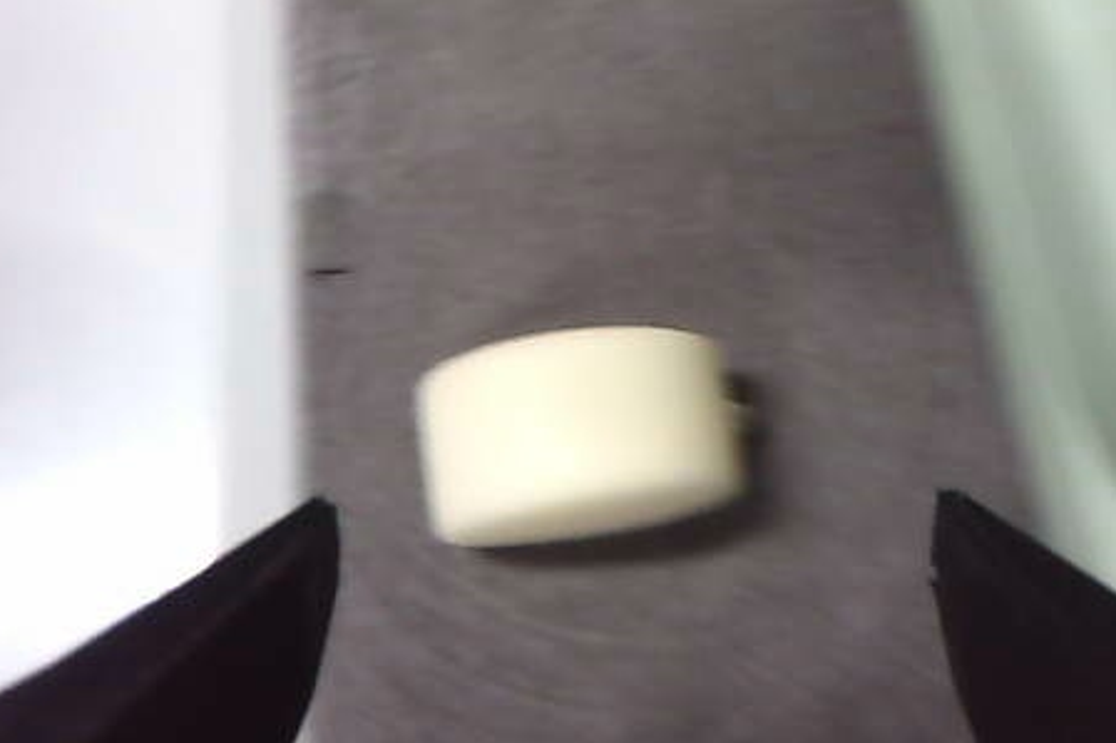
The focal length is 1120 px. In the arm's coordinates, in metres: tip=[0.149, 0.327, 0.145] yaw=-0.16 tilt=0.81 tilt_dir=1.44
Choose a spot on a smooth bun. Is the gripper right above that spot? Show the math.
Smooth bun: at (572, 436)
Spot straight below the gripper: (646, 652)
Offset right in the picture ≈ -0.013 m
Offset up in the picture ≈ 0.033 m
Picture right, in the arm's axes = (cos(yaw), sin(yaw)) = (cos(-0.16), sin(-0.16)) = (0.987, -0.159)
Picture up, in the arm's axes = (-sin(yaw), cos(yaw)) = (0.159, 0.987)
Move = offset right × picture right + offset up × picture up = -0.013 × (0.987, -0.159) + 0.033 × (0.159, 0.987) = (-0.008, 0.035) m
Target = tip + move = (0.149, 0.327) + (-0.008, 0.035) = (0.141, 0.362) m
Distance to move = √((-0.008)² + 0.035²) = 0.036 m
Lined up (within 0.02 m)? 0.036 ≥ 0.02, so no
